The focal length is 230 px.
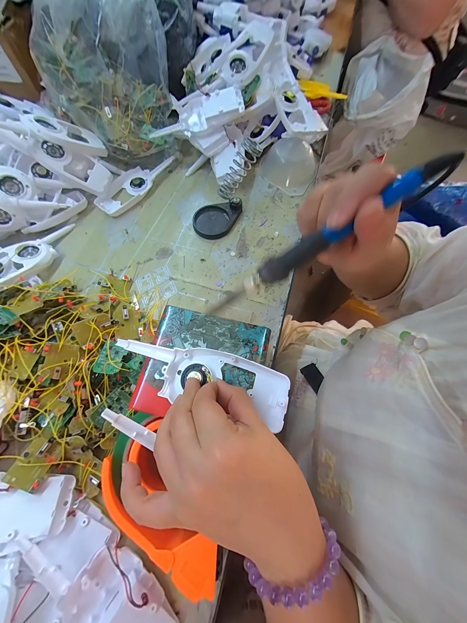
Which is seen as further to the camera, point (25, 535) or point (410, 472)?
point (25, 535)

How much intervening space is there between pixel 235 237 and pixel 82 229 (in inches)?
10.47

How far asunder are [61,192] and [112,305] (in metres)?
0.24

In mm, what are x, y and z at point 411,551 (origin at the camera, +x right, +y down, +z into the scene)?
(120, 162, 155)

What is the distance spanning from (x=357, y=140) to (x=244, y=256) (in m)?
0.63

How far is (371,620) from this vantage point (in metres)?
0.18

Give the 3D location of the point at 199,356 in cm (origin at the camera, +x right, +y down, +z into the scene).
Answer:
(-3.4, 4.5, 22.6)

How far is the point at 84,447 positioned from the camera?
250mm

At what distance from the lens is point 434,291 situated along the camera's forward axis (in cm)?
26.2

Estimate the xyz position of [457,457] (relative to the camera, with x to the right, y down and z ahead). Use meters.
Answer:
(0.157, 0.102, 0.160)

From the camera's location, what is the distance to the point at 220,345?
0.23m

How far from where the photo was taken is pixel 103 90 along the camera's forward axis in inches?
15.22

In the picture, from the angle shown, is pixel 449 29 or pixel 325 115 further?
pixel 449 29

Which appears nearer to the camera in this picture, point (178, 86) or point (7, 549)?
point (7, 549)

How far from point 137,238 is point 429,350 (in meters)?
0.42

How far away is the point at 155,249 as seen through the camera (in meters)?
0.39

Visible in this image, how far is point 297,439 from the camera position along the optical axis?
31.9cm

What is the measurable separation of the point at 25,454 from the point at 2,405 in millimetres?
58

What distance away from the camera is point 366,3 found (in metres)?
0.72

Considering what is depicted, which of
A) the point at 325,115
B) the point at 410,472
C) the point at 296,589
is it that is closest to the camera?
the point at 296,589

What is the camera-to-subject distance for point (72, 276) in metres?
0.36

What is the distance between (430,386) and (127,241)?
43.8 centimetres

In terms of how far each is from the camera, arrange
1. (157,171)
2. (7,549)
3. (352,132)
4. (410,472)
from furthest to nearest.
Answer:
(352,132)
(157,171)
(7,549)
(410,472)
